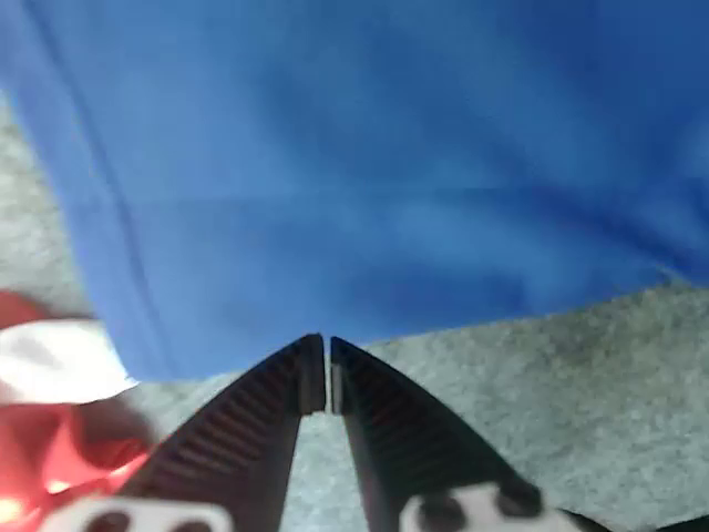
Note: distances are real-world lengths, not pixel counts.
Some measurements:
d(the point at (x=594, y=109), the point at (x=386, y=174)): 0.065 m
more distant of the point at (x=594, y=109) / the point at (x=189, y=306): the point at (x=189, y=306)
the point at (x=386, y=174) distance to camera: 0.157 m
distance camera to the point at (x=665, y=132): 0.154 m
